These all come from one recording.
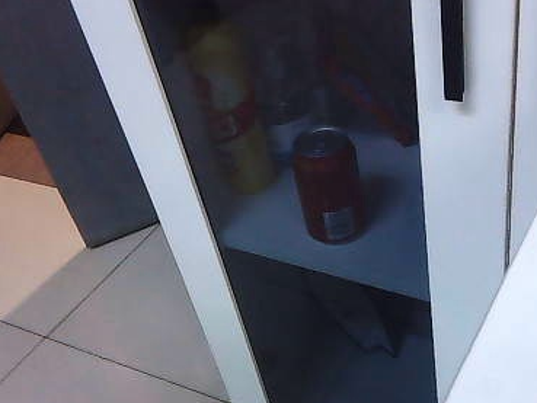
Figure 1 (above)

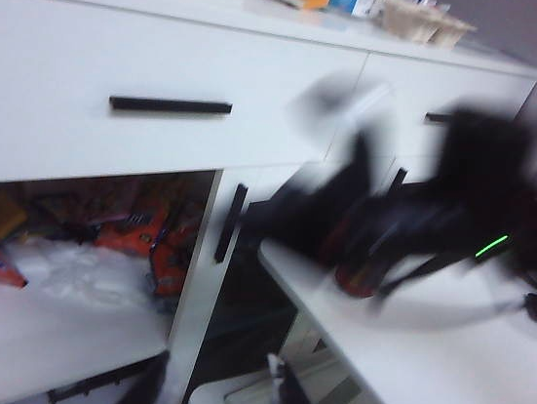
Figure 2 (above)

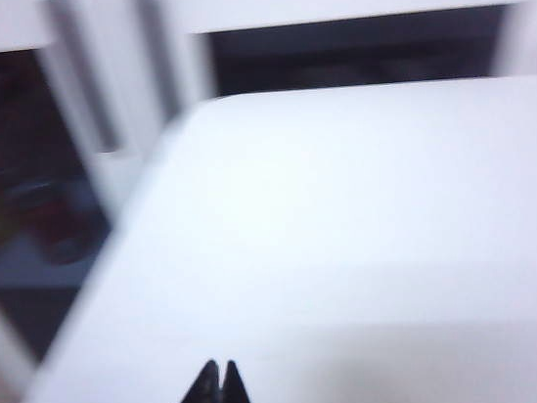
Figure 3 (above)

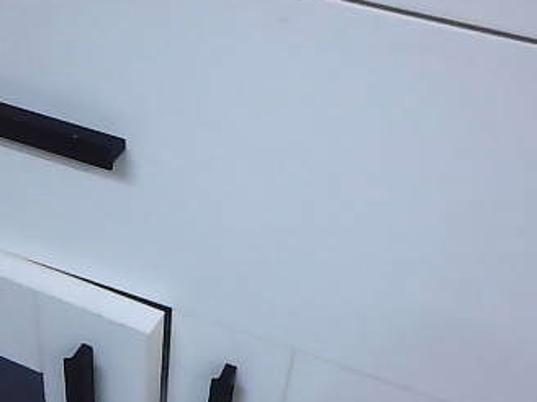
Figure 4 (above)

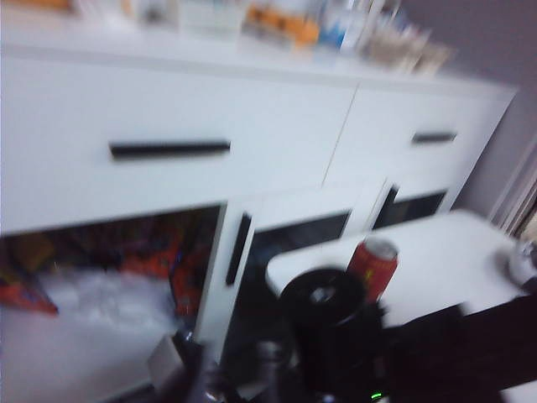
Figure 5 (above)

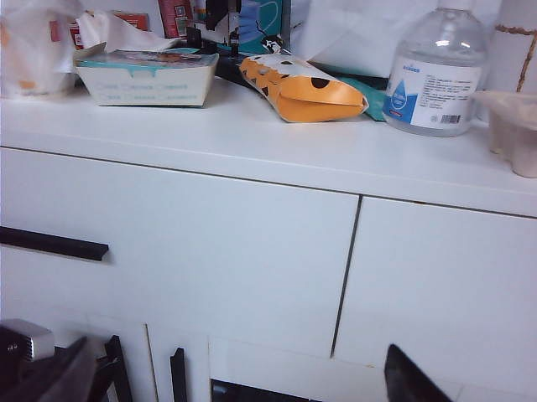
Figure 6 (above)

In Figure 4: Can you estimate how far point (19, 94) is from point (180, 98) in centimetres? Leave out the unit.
8
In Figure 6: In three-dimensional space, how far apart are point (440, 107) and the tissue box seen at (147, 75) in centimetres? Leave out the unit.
28
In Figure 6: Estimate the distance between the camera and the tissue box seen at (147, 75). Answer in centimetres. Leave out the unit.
37
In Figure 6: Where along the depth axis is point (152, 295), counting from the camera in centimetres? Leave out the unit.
39
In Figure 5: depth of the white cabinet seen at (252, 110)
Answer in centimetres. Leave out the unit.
51
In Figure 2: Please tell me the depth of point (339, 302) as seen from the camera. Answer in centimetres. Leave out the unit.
64
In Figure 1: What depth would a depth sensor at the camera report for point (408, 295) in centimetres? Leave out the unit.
64
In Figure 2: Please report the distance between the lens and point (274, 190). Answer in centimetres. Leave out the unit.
71
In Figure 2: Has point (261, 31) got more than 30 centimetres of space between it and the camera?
yes
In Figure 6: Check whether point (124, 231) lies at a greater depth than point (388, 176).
yes
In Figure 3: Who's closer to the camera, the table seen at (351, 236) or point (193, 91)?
table seen at (351, 236)
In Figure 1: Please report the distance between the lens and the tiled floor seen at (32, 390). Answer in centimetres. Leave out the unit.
132
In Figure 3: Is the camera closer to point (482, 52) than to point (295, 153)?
no
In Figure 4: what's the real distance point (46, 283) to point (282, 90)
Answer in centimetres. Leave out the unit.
20
